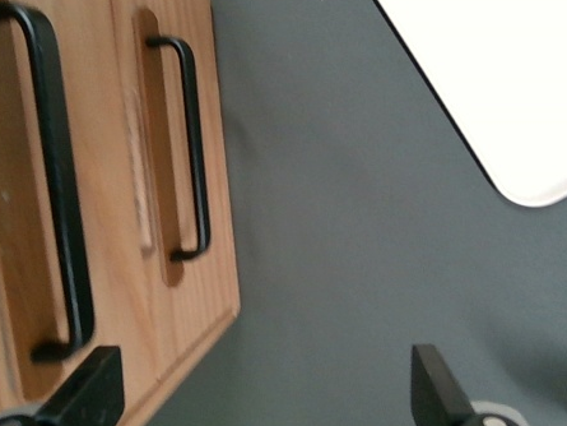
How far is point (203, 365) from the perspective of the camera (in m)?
0.562

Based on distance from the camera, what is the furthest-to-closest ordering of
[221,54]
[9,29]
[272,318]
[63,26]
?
[272,318] → [221,54] → [63,26] → [9,29]

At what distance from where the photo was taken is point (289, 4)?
0.446 m

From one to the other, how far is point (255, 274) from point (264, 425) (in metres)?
0.175

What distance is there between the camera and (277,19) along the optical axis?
0.453 metres

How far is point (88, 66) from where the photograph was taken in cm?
29.2

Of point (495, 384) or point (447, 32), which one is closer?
point (447, 32)

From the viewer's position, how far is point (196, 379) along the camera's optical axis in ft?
1.866

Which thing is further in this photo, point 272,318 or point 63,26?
point 272,318

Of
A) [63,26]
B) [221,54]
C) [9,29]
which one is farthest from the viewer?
[221,54]

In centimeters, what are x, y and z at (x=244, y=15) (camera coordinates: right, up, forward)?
(-3.8, 18.9, 46.0)

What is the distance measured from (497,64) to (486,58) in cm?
1.1

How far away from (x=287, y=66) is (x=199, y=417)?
15.97 inches

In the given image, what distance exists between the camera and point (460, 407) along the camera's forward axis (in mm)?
107

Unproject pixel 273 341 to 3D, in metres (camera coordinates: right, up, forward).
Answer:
(-0.010, -0.135, 0.530)

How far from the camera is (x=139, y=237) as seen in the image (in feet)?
1.126

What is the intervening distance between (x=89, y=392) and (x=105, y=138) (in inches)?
8.39

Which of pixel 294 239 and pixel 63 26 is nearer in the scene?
pixel 63 26

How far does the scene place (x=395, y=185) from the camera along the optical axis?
45.7 cm

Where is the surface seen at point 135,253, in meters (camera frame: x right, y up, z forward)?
(-0.100, -0.027, 0.337)

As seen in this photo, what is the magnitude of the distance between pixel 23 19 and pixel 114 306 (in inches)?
6.92

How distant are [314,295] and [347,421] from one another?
0.142 meters

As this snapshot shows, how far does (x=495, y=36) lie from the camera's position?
0.404m
